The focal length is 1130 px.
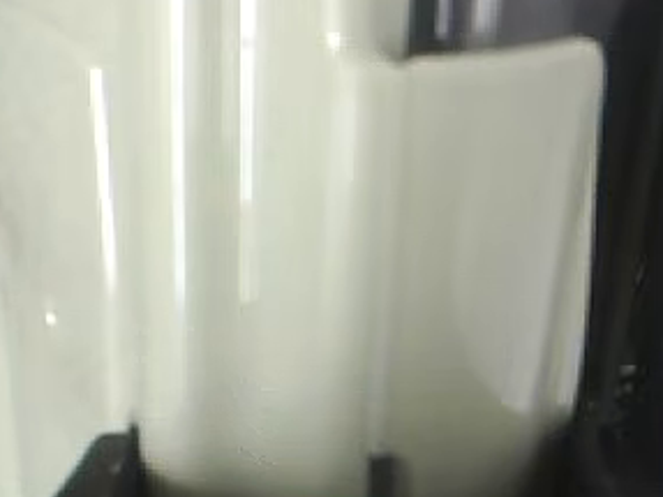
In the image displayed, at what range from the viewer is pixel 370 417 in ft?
0.296

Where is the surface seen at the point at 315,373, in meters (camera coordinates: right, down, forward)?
(-0.001, 0.010, 0.090)

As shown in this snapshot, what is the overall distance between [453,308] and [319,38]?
0.077 feet

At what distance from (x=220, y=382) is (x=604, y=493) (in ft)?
0.112

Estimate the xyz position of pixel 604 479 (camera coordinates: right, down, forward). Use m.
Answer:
(0.024, 0.020, 0.099)

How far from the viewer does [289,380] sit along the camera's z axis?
91 mm

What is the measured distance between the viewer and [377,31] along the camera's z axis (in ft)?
0.264

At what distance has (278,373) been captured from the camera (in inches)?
3.60

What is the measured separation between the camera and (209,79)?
0.289 ft

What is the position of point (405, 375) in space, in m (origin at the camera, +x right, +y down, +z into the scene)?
(0.006, 0.010, 0.090)

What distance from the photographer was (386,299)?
0.285 feet

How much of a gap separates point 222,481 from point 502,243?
31 millimetres

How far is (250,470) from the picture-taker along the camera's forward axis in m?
0.095

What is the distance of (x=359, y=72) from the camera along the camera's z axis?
81 millimetres

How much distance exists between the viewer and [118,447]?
10.7 centimetres
